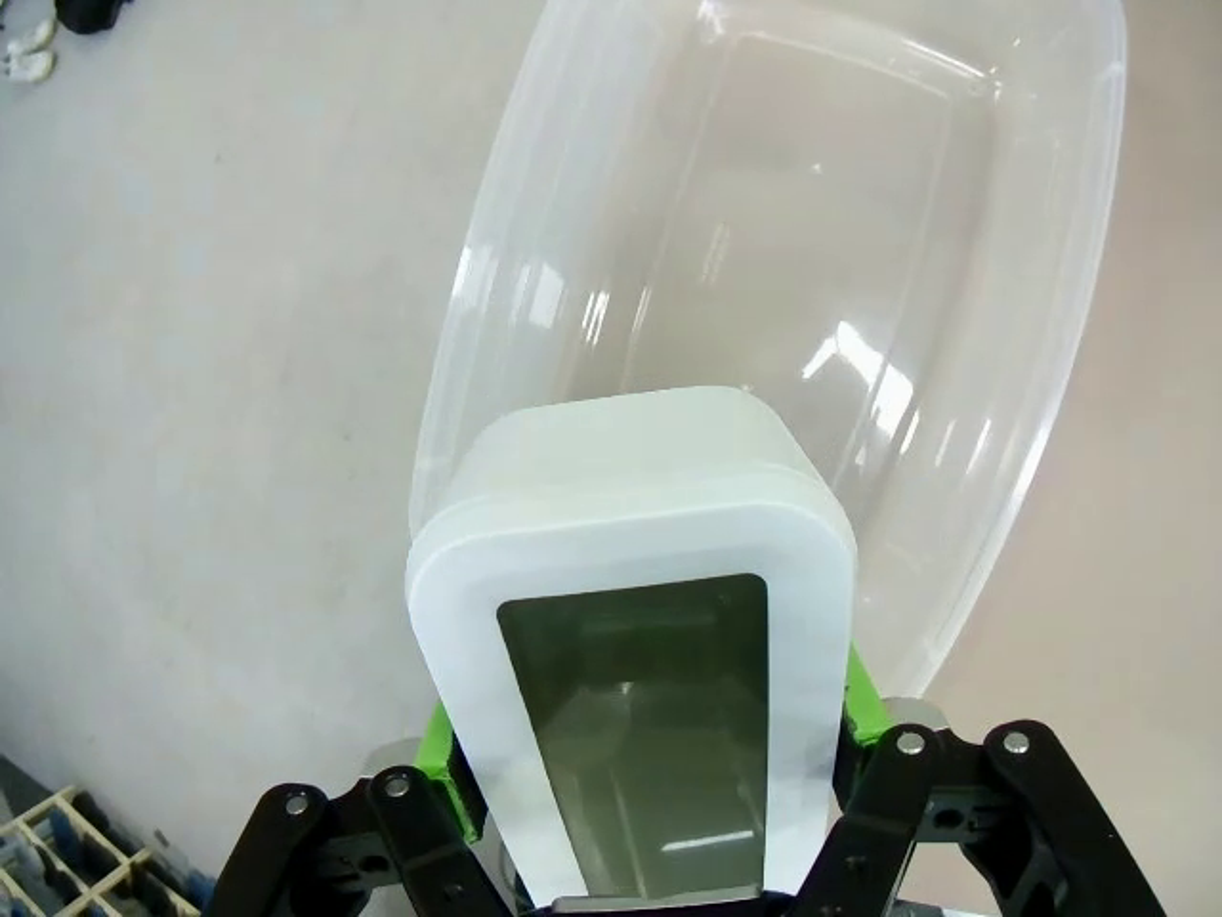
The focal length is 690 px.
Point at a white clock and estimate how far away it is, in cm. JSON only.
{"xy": [631, 568], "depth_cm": 10.1}
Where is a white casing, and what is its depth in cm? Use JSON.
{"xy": [676, 486], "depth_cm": 10.0}
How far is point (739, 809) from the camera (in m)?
0.123
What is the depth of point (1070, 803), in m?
0.080
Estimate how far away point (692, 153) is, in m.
0.309
